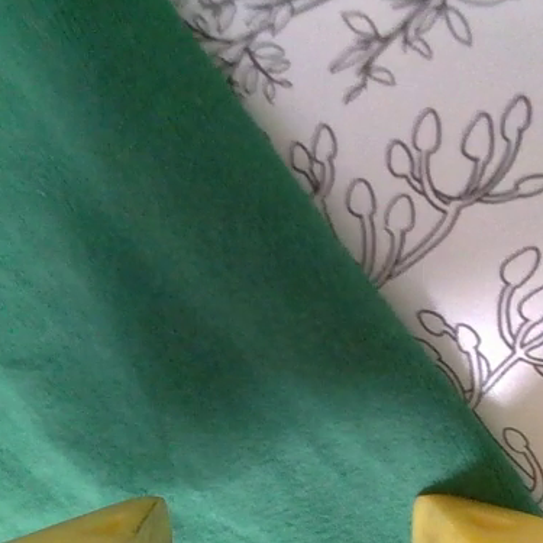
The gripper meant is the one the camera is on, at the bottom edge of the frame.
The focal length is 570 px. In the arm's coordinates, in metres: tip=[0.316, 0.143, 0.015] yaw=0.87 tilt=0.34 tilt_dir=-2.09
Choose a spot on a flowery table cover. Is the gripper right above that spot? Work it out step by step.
Flowery table cover: at (514, 132)
Where the gripper would land: (303, 502)
Offset right in the picture ≈ 0.024 m
Offset up in the picture ≈ 0.063 m
Picture right, in the arm's axes = (cos(yaw), sin(yaw)) = (cos(0.87), sin(0.87)) = (0.645, 0.764)
Picture up, in the arm's axes = (-sin(yaw), cos(yaw)) = (-0.764, 0.645)
Move = offset right × picture right + offset up × picture up = 0.024 × (0.645, 0.764) + 0.063 × (-0.764, 0.645) = (-0.033, 0.059) m
Goal = tip + move = (0.316, 0.143) + (-0.033, 0.059) = (0.283, 0.202) m
Distance to move = √((-0.033)² + 0.059²) = 0.068 m
Lined up (within 0.02 m)? 0.068 ≥ 0.02, so no
